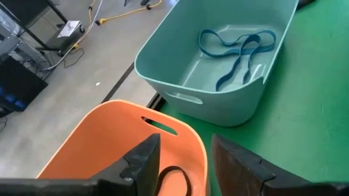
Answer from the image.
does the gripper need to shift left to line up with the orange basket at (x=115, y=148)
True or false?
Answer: True.
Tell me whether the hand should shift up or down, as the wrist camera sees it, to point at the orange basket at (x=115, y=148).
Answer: Down.
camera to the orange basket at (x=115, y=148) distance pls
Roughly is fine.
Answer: 311 mm.
